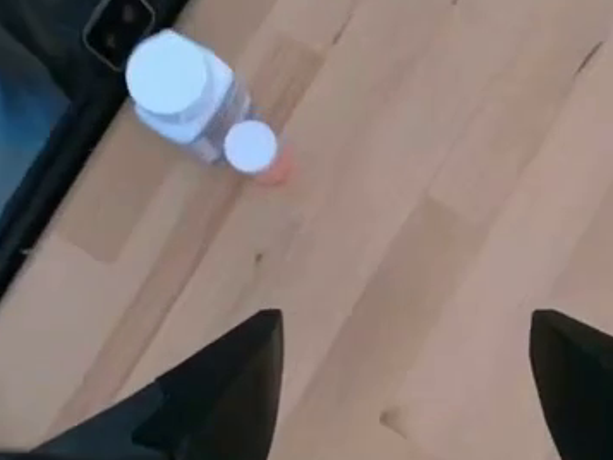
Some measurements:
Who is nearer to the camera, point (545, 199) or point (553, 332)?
Point (553, 332)
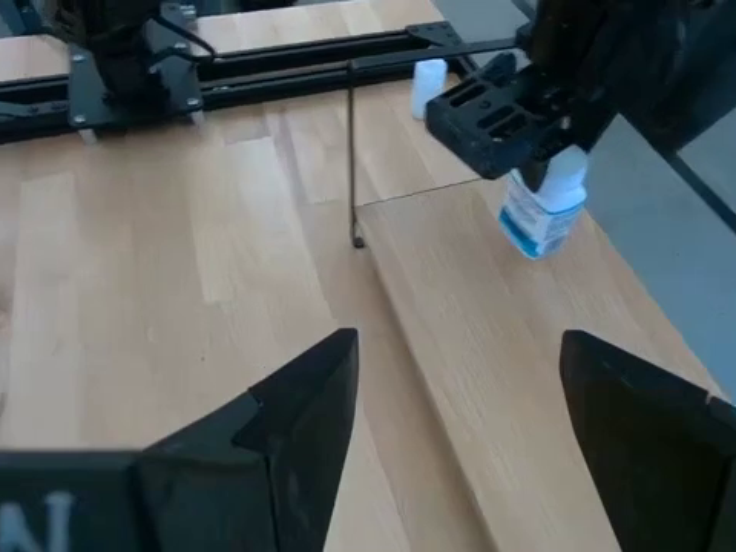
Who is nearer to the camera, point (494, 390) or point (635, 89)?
Point (635, 89)
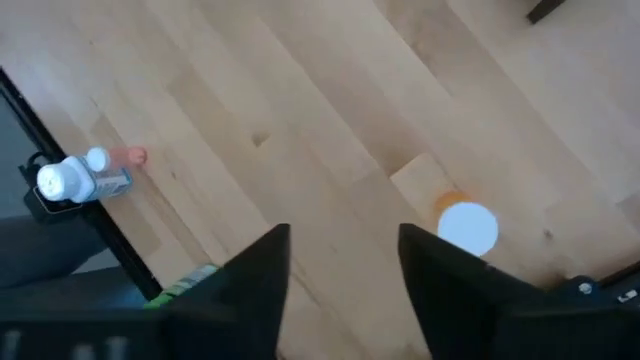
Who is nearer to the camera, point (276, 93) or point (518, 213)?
Point (518, 213)
